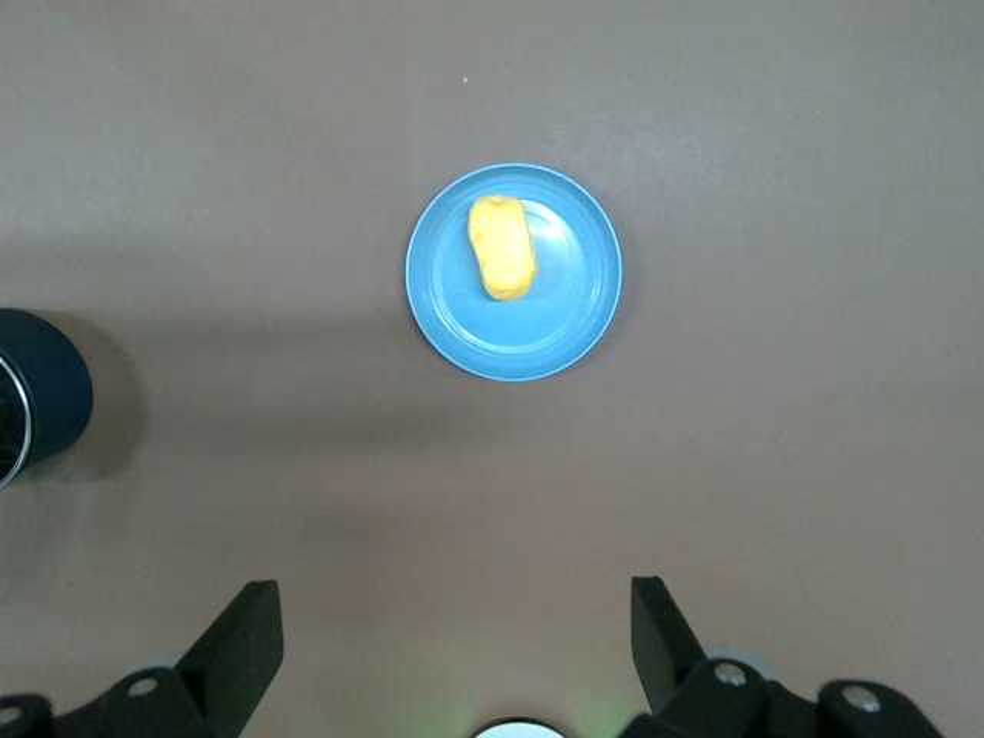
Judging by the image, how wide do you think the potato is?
49 mm.
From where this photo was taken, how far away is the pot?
528 mm.
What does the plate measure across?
199 mm.
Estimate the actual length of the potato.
89 mm.
